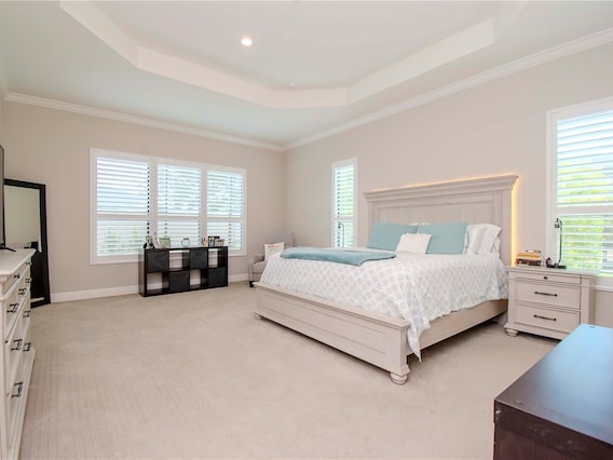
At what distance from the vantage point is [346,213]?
5589 millimetres

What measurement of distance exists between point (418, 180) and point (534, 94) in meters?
1.53

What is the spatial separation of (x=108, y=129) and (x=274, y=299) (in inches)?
148

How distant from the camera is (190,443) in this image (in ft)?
5.28

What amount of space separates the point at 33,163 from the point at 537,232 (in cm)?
622

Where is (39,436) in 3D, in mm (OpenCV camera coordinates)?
(-1382, 1068, 1624)

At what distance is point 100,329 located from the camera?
329 cm

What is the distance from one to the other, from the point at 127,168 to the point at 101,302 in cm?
206

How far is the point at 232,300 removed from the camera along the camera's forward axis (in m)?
4.67

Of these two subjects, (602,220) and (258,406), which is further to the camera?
(602,220)

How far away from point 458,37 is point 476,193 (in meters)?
1.70

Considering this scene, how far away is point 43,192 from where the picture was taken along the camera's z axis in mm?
4269

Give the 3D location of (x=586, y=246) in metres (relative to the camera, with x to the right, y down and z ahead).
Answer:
(2.62, 0.16, 3.15)

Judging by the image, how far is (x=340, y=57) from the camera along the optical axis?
3.79m

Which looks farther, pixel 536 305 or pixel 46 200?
pixel 46 200

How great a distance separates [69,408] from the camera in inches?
73.8

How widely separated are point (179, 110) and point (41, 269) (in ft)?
9.52

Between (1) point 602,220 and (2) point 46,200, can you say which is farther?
(2) point 46,200

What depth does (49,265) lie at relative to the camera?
434 cm

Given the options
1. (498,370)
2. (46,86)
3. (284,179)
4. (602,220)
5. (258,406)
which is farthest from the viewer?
(284,179)

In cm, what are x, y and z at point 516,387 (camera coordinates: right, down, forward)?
(55, 41, 88)

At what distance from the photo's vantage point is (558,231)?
130 inches

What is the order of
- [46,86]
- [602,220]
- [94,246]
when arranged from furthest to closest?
1. [94,246]
2. [46,86]
3. [602,220]
